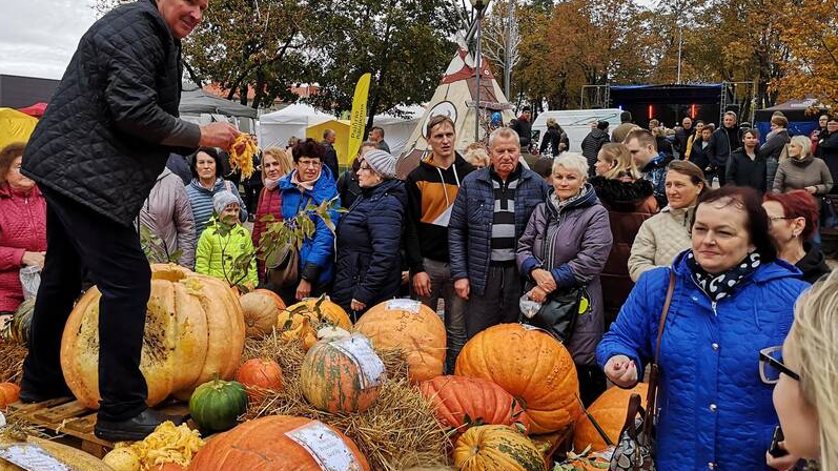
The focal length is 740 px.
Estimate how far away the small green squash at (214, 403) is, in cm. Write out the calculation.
Edges: (188, 405), (248, 405)
Actual size ~ 21.3 cm
Size in pixels = 248 - 188 = 60 px
Depth = focal length * actual size / size in pixels = 740 * 21.3 / 60 = 262.7 cm
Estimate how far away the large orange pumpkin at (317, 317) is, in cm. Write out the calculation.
Edges: (280, 335), (341, 308)
Actual size ~ 33.8 cm
Size in pixels = sqrt((341 - 280)**2 + (335 - 308)**2) = 67 px
Depth = focal length * actual size / size in pixels = 740 * 33.8 / 67 = 373.3 cm
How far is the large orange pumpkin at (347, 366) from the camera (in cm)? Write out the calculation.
Edges: (300, 371), (384, 371)
Actual size ~ 31.3 cm
Size in pixels = 384 - 300 = 84 px
Depth = focal length * actual size / size in pixels = 740 * 31.3 / 84 = 275.7 cm
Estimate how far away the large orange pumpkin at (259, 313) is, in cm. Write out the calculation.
Edges: (260, 288), (260, 337)
Actual size ~ 24.6 cm
Size in pixels = 337 - 288 = 49 px
Depth = focal length * actual size / size in pixels = 740 * 24.6 / 49 = 371.5 cm
